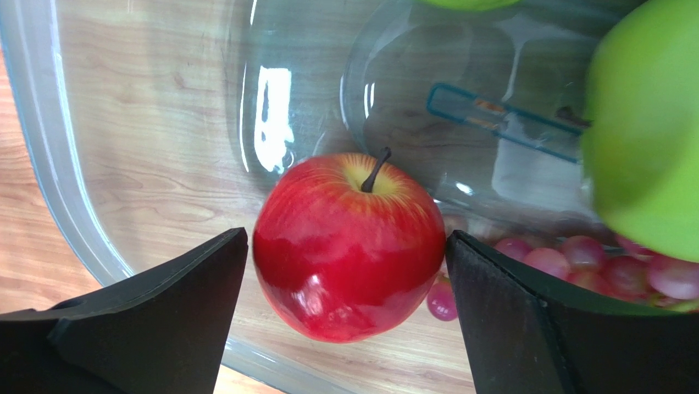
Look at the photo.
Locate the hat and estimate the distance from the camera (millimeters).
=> no hat in this image
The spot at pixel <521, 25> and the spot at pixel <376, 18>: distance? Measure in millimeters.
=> 61
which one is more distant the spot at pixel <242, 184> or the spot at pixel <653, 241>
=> spot at pixel <242, 184>
